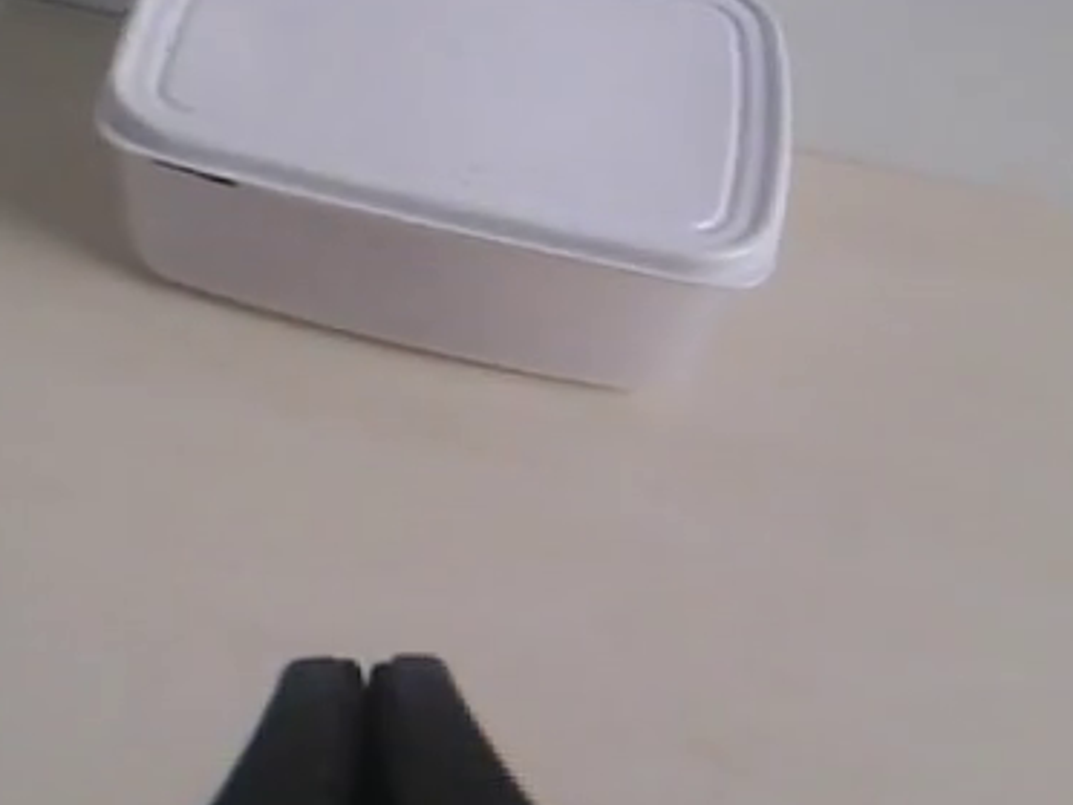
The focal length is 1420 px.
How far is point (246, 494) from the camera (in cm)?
39.3
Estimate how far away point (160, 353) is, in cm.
42.5
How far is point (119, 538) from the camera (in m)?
0.380
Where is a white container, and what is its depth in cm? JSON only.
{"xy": [396, 125], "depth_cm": 40.2}
